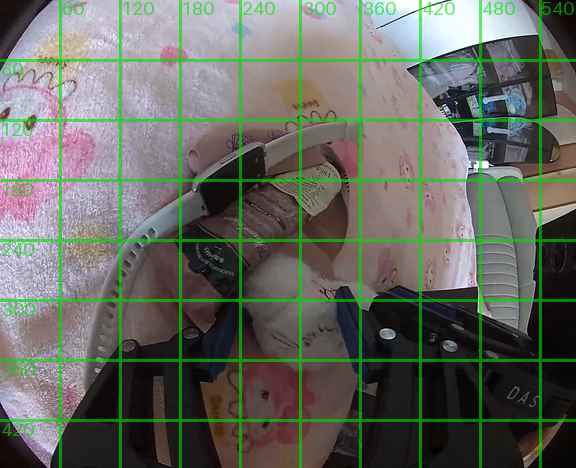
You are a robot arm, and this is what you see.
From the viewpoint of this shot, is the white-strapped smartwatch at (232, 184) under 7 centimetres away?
nope
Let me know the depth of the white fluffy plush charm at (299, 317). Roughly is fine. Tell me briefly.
Close to 10 centimetres.
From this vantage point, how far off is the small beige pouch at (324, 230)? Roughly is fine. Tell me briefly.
Close to 15 centimetres.
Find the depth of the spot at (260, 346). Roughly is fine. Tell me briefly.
About 10 centimetres from the camera.
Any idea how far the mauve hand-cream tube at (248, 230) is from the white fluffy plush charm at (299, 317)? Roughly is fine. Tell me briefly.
That's roughly 5 centimetres.
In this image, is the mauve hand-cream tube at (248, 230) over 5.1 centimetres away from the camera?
yep
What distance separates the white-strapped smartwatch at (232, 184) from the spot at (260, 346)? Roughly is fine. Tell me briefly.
Approximately 8 centimetres.
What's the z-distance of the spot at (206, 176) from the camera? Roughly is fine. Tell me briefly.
Maybe 9 centimetres.
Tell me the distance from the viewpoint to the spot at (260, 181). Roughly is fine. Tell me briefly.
About 11 centimetres.
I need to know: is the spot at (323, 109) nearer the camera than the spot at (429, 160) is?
yep
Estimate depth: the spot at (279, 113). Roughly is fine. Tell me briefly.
That's 13 centimetres.
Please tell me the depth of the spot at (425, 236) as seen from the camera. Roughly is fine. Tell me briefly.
The camera is 34 centimetres from the spot at (425, 236).
